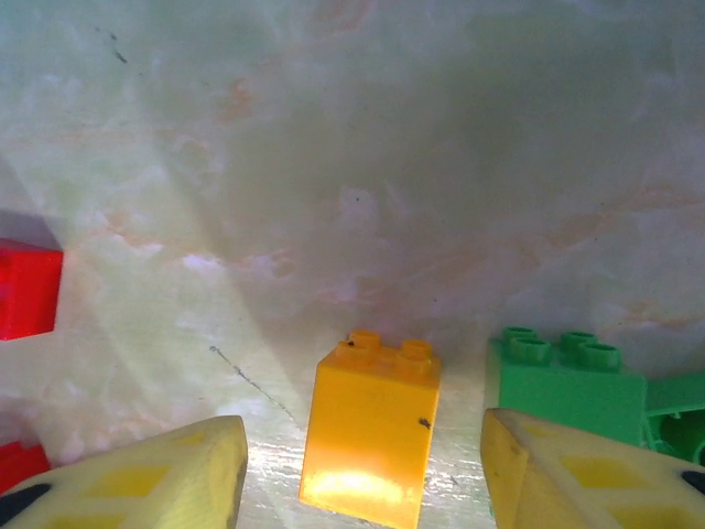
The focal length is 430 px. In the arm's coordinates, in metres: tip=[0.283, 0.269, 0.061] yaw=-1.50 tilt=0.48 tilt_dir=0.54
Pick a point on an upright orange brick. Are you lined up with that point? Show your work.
Upright orange brick: at (369, 435)
Where the gripper would land: (377, 409)
Offset right in the image ≈ -0.001 m
Offset up in the image ≈ -0.007 m
Image right, in the arm's axes = (cos(yaw), sin(yaw)) = (cos(-1.50), sin(-1.50)) = (0.071, -0.997)
Image up, in the arm's axes = (-sin(yaw), cos(yaw)) = (0.997, 0.071)
Move = offset right · image right + offset up · image up = -0.001 · (0.071, -0.997) + (-0.007) · (0.997, 0.071) = (-0.007, 0.001) m
Goal = tip + move = (0.283, 0.269) + (-0.007, 0.001) = (0.276, 0.270) m
Distance to move = √((-0.007)² + 0.001²) = 0.007 m
Lined up (within 0.02 m)? 0.007 < 0.02, so yes
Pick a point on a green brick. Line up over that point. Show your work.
Green brick: at (562, 386)
Where the gripper would land: (377, 409)
Offset right in the image ≈ 0.044 m
Offset up in the image ≈ 0.007 m
Image right, in the arm's axes = (cos(yaw), sin(yaw)) = (cos(-1.50), sin(-1.50)) = (0.071, -0.997)
Image up, in the arm's axes = (-sin(yaw), cos(yaw)) = (0.997, 0.071)
Move = offset right · image right + offset up · image up = 0.044 · (0.071, -0.997) + 0.007 · (0.997, 0.071) = (0.010, -0.043) m
Goal = tip + move = (0.283, 0.269) + (0.010, -0.043) = (0.293, 0.226) m
Distance to move = √(0.010² + (-0.043)²) = 0.044 m
Lined up before moving (within 0.02 m)? 0.044 ≥ 0.02, so no
